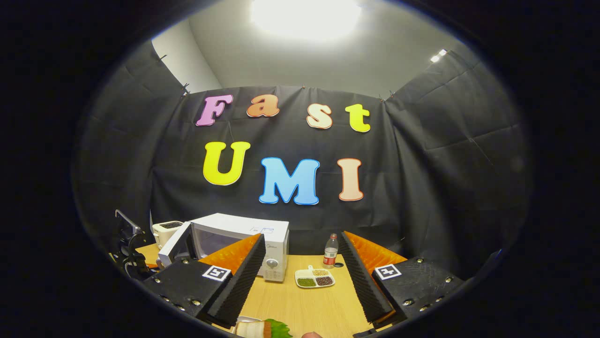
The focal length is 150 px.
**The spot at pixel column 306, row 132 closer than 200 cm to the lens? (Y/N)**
Y

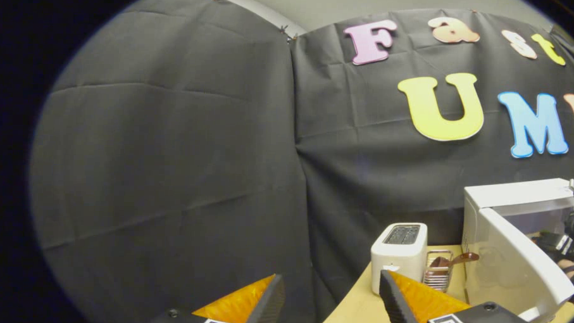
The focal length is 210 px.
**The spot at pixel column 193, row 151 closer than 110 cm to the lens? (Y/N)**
Y

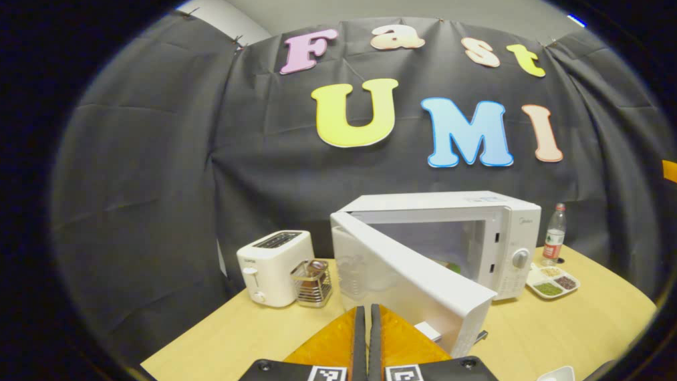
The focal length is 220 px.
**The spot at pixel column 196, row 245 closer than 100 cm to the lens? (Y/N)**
Y

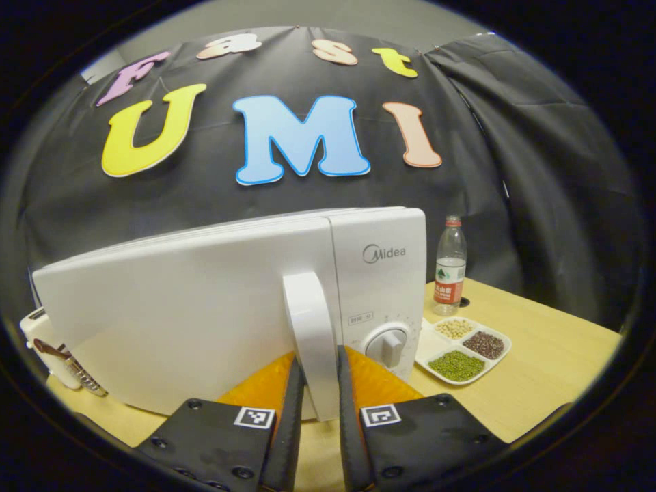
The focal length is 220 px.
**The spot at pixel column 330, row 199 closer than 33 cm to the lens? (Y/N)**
N

